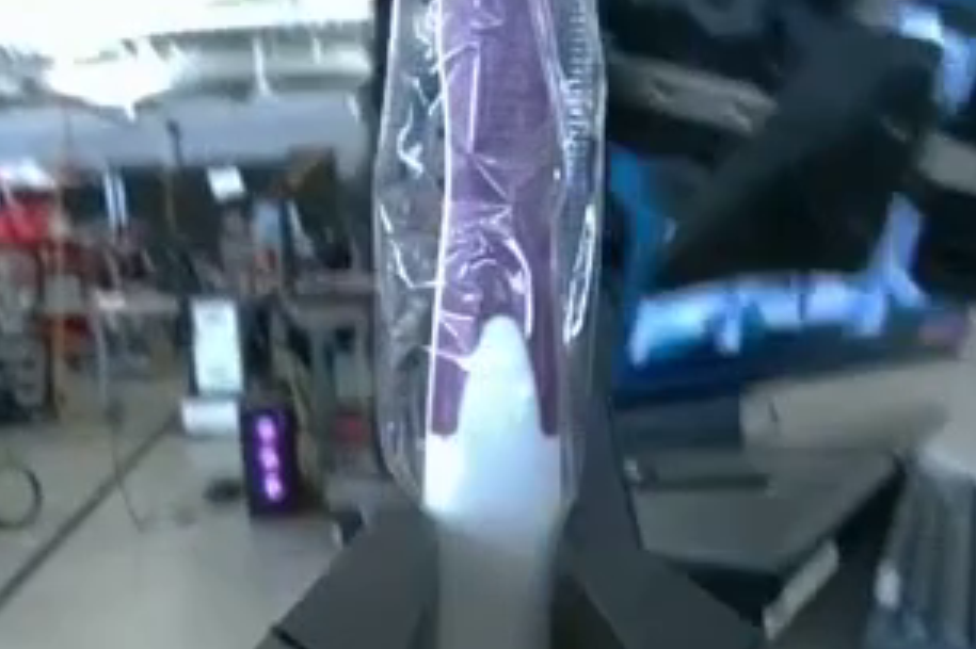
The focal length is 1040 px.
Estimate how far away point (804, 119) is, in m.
0.211
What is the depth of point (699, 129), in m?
0.259
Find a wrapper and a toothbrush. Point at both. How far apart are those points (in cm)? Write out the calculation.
Wrapper: at (491, 97), depth ≈ 10.7 cm
Toothbrush: at (491, 423), depth ≈ 10.4 cm
Offset in the image plane ≈ 3.3 cm
Depth offset = 10.7 - 10.4 = 0.3 cm
Total distance = sqrt(offset in the image plane^2 + depth offset^2) = sqrt(3.3^2 + 0.3^2) = 3.3 cm
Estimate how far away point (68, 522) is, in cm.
428.4
